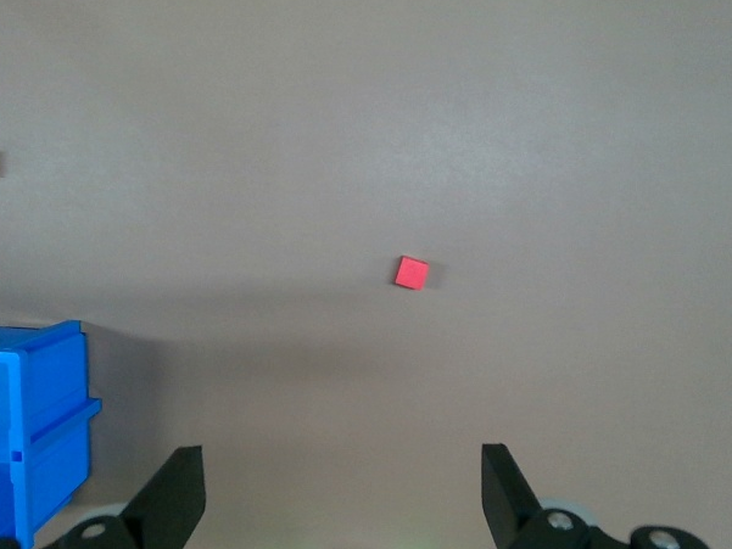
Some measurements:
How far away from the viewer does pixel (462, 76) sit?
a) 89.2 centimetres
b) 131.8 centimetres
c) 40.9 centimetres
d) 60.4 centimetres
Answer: d) 60.4 centimetres
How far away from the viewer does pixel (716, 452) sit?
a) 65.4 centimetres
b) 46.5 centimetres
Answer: a) 65.4 centimetres
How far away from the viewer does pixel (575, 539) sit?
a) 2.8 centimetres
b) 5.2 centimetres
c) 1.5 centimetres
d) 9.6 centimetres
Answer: d) 9.6 centimetres
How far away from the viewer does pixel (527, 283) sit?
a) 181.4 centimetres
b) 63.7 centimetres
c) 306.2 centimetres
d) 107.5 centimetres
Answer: b) 63.7 centimetres
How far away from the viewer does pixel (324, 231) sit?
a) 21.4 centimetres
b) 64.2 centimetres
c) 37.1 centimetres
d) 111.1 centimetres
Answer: b) 64.2 centimetres
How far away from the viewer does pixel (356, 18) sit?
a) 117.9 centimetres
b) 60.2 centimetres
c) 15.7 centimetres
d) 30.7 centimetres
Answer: b) 60.2 centimetres
